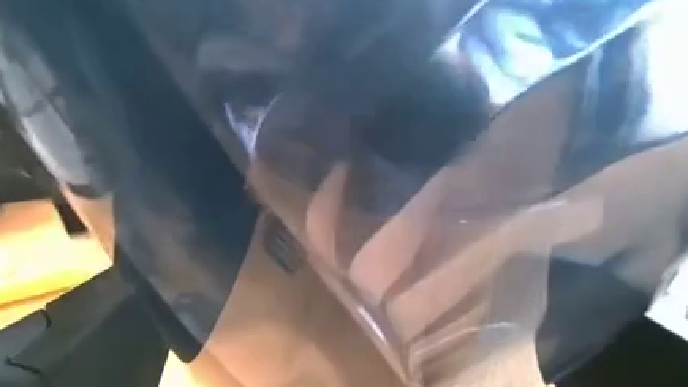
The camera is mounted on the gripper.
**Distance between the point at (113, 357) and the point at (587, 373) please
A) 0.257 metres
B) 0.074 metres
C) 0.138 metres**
B) 0.074 metres

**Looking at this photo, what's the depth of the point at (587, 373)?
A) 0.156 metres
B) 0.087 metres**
B) 0.087 metres

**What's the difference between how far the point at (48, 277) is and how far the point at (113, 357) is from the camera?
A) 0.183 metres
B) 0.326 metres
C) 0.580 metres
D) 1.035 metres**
B) 0.326 metres

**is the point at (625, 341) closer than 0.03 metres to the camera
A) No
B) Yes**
A) No

